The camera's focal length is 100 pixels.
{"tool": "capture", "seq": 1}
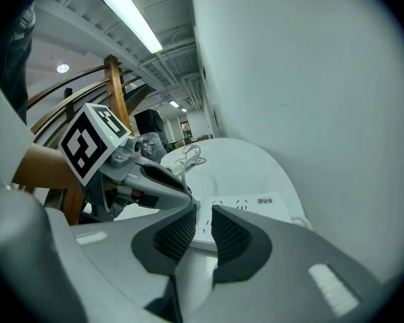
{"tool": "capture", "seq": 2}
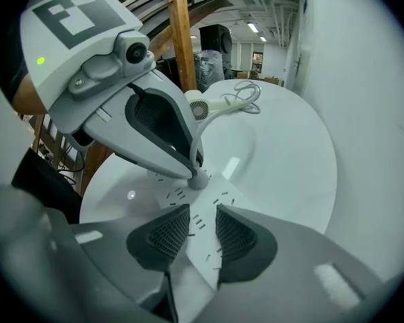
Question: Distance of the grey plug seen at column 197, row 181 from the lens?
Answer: 0.123 m.

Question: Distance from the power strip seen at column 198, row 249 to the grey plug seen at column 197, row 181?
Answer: 0.076 m.

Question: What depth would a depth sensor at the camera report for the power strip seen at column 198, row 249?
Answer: 0.089 m.

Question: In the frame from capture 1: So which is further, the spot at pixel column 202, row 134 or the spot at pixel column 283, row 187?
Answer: The spot at pixel column 202, row 134.

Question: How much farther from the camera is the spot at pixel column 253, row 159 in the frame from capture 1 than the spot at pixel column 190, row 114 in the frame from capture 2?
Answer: 0.225 m.

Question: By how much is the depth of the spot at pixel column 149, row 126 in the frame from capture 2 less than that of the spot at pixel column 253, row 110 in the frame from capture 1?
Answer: 0.259 m.

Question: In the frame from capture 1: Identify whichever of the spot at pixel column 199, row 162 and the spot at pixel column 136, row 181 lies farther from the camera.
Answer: The spot at pixel column 199, row 162.

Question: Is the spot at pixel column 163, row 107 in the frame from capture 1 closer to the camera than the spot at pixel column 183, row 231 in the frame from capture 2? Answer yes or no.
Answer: No.

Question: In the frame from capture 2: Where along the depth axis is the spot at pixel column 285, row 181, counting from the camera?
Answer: 0.145 m.

